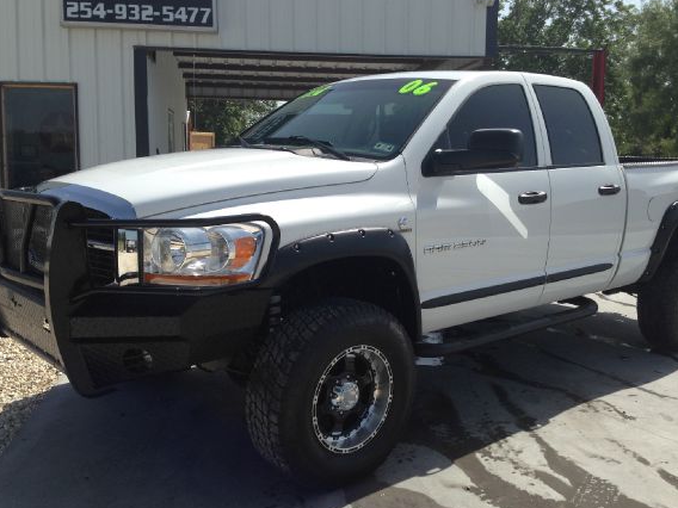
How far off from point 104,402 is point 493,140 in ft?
9.32

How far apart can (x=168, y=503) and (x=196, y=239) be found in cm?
126

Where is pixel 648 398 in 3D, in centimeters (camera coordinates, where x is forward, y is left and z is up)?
(469, -196, -92)

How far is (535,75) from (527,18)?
37.8m

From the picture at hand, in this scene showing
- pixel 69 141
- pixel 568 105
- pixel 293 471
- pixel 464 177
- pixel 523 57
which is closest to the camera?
pixel 293 471

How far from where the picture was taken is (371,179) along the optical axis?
139 inches

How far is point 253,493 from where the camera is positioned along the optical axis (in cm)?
347

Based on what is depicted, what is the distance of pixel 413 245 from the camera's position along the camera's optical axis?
11.8 ft

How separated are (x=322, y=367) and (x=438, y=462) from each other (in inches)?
38.7

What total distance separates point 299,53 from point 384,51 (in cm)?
125

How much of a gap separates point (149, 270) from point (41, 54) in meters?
8.02

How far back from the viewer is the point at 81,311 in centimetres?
297

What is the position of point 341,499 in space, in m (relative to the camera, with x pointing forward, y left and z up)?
(3.39, -0.01, -1.11)

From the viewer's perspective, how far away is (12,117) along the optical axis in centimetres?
1001

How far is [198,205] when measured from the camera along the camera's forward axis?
3069 mm

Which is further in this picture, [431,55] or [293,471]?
[431,55]

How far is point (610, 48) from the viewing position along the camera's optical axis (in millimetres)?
34339

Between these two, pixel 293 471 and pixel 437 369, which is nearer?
pixel 293 471

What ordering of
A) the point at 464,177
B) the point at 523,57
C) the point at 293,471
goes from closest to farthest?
the point at 293,471
the point at 464,177
the point at 523,57

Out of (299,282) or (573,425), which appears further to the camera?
(573,425)

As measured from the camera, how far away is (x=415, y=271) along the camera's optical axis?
12.0 feet

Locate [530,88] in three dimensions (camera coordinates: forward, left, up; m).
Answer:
(4.58, -1.18, 1.02)

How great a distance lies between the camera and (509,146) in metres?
3.66
